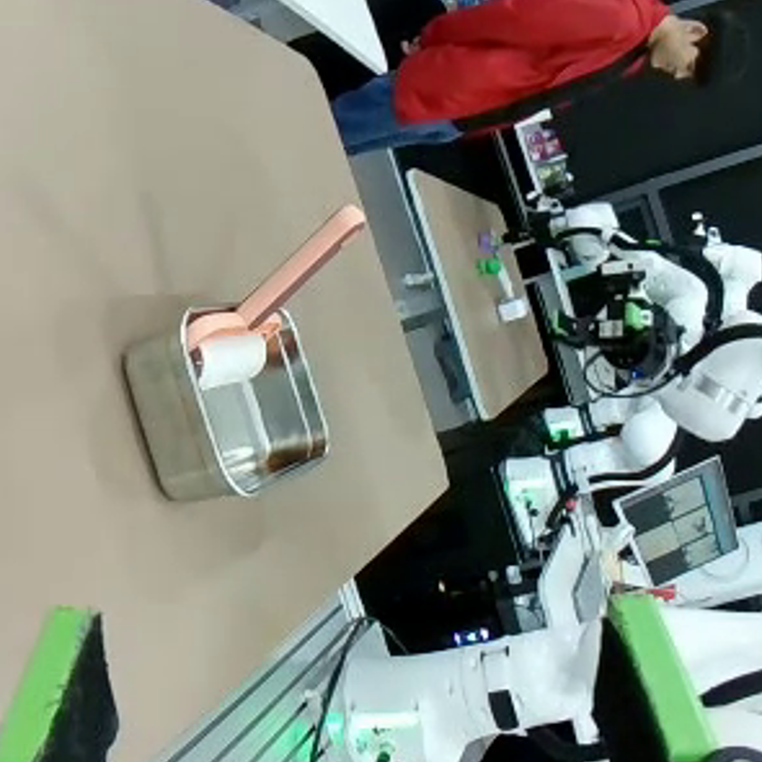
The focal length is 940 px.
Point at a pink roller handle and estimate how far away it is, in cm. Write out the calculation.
Location: (319, 251)
Opposite edges: (244, 320), (360, 209)
Span in pixels = √((360 - 244)² + (320 - 209)²) = 161 px
Physical span ≈ 10.7 cm
Depth = focal length × physical span / span in pixels = 940 × 10.7 / 161 = 62.5 cm
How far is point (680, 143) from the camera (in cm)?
413.3
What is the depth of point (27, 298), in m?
0.52
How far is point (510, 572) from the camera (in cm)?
200.0
